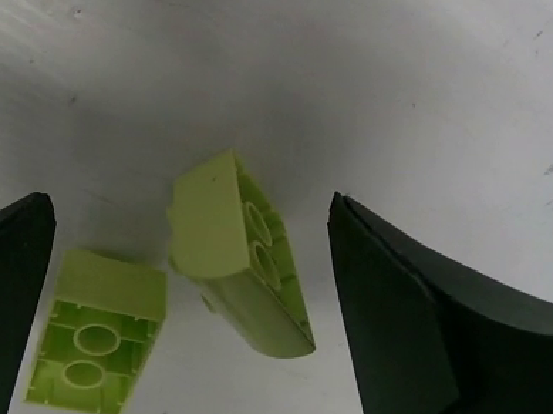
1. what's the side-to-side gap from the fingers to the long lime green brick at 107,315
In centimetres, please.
left: 2.4
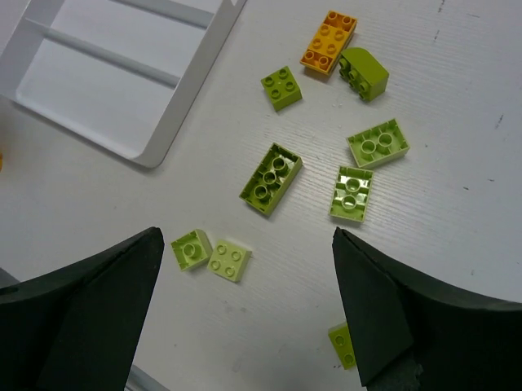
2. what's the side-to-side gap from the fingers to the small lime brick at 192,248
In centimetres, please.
left: 6.4
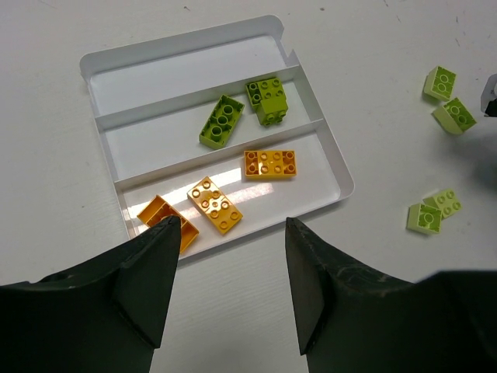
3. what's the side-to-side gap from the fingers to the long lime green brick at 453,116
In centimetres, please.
right: 30.4
